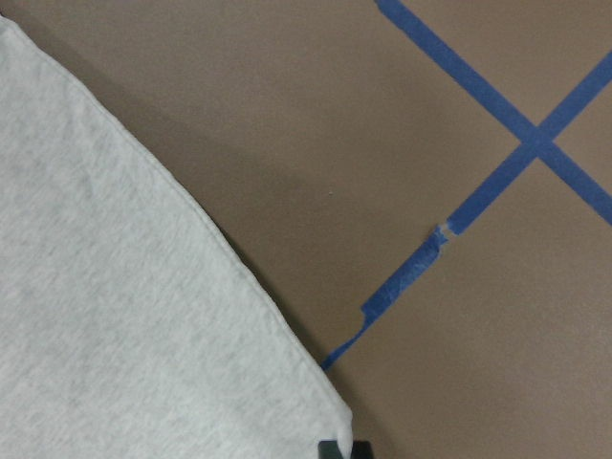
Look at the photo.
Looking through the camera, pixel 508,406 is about 21.6 cm away.
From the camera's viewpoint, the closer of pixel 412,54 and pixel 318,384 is pixel 318,384.
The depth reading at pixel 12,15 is 23.9 cm.
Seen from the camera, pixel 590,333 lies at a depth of 21.3 cm.
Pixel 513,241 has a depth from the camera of 21.6 cm.
